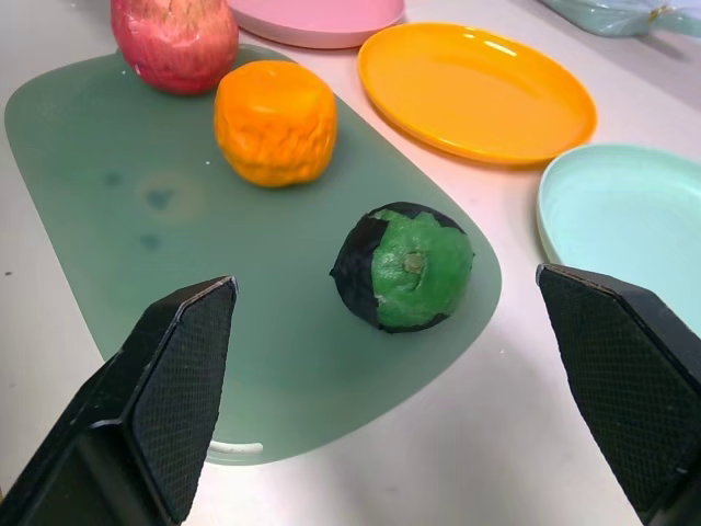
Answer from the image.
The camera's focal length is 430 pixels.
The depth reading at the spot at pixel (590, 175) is 31cm.
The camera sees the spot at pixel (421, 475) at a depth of 18cm.
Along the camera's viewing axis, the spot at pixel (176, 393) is 7cm out.
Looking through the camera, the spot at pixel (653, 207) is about 31cm away.
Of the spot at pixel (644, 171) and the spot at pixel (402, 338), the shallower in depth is the spot at pixel (402, 338).
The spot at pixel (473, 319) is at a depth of 23cm.
